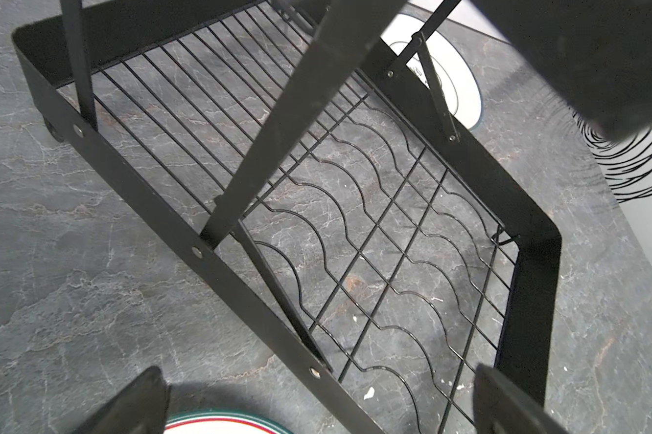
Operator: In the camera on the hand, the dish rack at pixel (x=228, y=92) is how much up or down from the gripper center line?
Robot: 2.6 cm up
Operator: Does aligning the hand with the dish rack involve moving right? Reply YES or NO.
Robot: NO
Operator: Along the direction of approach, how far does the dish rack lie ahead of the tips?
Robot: 25.9 cm
